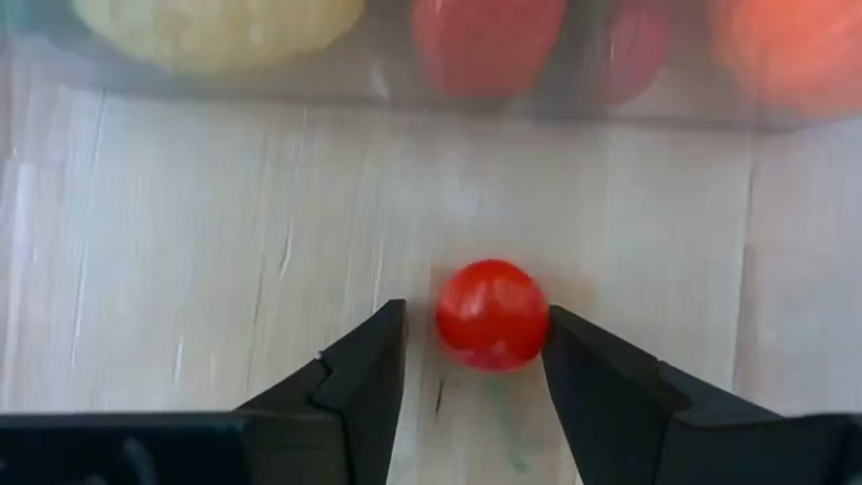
Verify: width of the small red berry at pixel column 492, row 313 > 1cm? Return JSON.
=> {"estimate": true}
For this image, determine the depth of the small red berry at pixel column 492, row 313. Measure in centimetres. Return JSON.
=> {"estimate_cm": 9}
